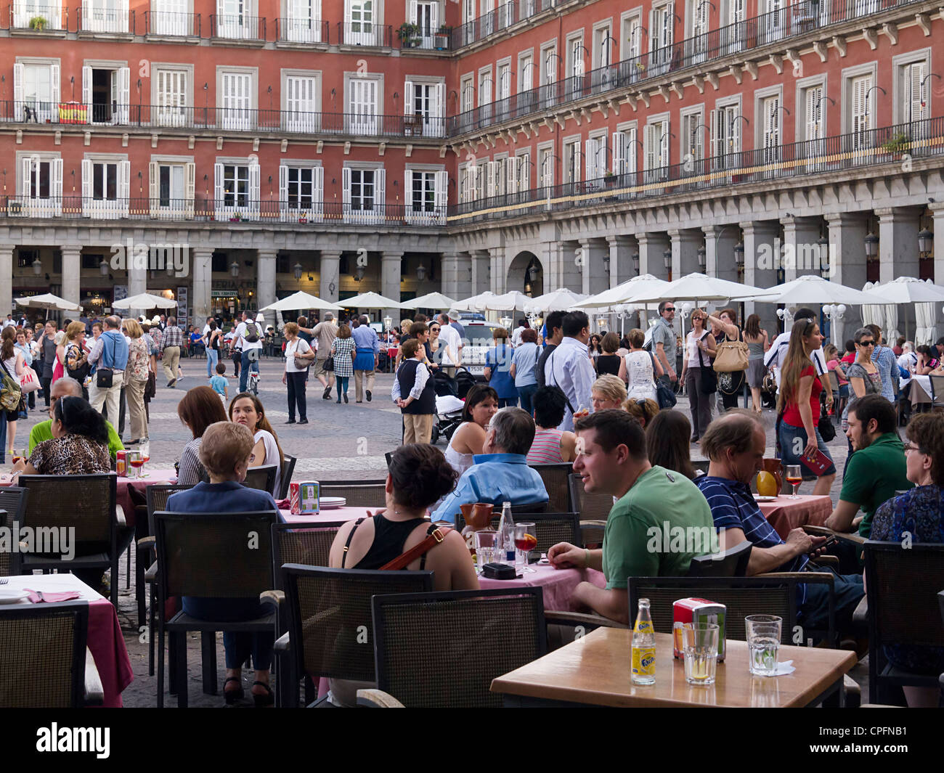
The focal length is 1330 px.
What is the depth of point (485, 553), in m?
5.65
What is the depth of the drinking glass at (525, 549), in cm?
568.0
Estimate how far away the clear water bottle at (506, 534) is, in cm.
568.8
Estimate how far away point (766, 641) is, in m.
3.78
